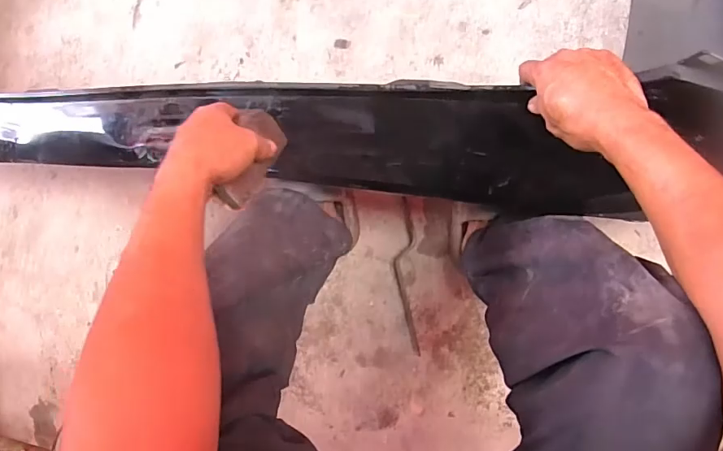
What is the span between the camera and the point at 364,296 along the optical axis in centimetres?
76.0

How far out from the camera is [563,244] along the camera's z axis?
1.298 feet

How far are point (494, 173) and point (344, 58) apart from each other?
0.364m

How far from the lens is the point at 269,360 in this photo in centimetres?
43.9

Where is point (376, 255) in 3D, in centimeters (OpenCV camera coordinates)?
(2.3, 4.6, 76.1)

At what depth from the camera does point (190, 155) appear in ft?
1.167

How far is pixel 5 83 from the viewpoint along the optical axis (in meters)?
0.881

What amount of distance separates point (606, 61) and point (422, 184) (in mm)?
247

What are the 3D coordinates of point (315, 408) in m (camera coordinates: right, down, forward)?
(-0.074, 0.296, 0.768)

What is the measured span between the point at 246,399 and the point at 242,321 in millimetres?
72

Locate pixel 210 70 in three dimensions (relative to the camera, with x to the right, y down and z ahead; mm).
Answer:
(-250, -275, 798)

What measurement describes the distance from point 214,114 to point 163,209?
0.403ft

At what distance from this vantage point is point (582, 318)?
310 mm

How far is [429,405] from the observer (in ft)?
2.439

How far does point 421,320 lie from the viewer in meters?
0.751

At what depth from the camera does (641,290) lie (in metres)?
0.277
